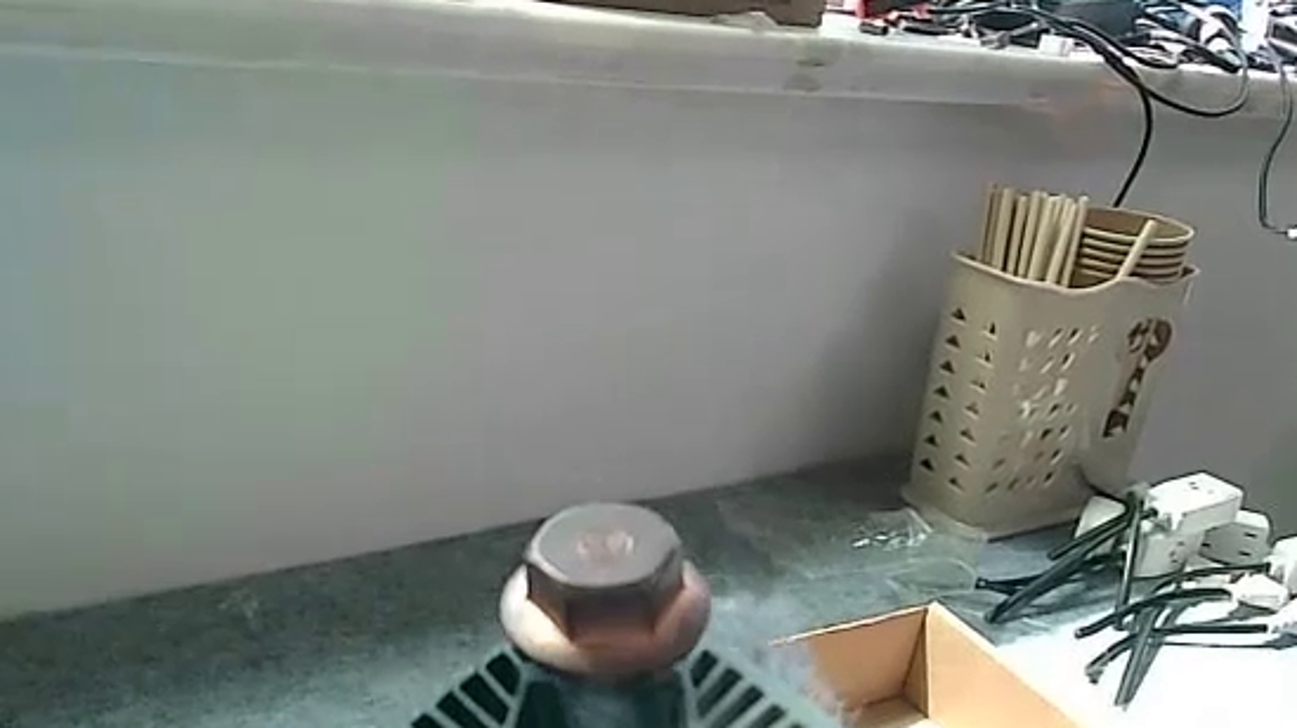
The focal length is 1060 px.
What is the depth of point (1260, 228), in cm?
78.4
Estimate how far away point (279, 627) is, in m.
0.49
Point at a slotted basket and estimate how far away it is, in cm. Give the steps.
Location: (1043, 367)
Edges: (1006, 532), (1069, 287)
Size in the image = √((1069 - 1006)² + (532 - 287)²) = 253 px
Actual size ≈ 14.9 cm
Depth = focal length × actual size / size in the image = 1060 × 14.9 / 253 = 62.4 cm
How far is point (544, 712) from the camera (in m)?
0.12
